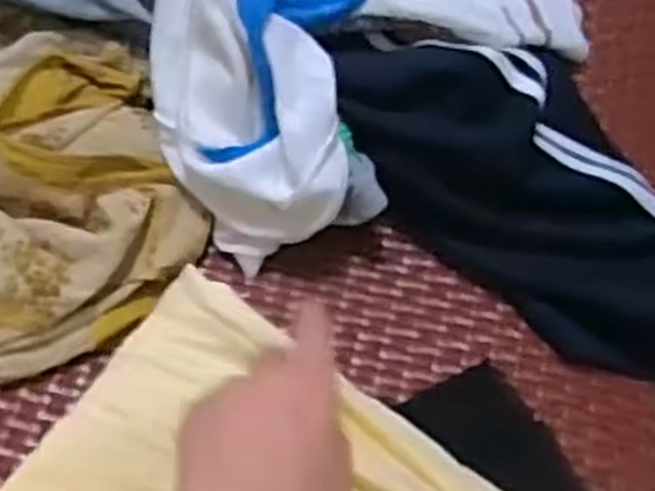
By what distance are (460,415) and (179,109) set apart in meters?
0.250

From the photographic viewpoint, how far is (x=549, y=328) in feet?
2.059

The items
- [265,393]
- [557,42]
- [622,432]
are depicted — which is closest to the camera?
[265,393]

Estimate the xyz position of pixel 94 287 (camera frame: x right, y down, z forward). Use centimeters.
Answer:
(-13.8, 2.5, 55.1)

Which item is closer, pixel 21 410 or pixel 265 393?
pixel 265 393

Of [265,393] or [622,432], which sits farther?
[622,432]

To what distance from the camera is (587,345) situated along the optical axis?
24.45 inches

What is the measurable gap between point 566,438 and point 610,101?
0.881 feet

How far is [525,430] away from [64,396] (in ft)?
0.894

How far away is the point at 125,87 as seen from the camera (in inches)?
24.47

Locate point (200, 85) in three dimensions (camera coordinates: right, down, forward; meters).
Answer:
(-0.080, -0.101, 0.581)

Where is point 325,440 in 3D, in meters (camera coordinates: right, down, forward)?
(-0.002, 0.090, 0.443)

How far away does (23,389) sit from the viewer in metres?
0.563

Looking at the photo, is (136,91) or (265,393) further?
(136,91)

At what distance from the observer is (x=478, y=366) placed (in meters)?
0.566

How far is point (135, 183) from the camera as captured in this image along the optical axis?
0.595 meters

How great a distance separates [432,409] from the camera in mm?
555

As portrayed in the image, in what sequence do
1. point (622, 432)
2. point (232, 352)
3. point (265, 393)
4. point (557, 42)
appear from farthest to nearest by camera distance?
point (557, 42) > point (622, 432) > point (232, 352) > point (265, 393)

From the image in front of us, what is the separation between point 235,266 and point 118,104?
0.138 meters

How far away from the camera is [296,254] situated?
23.60 inches

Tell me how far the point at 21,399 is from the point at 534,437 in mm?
302

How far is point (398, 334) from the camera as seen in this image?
595 mm

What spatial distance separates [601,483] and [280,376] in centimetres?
22.4
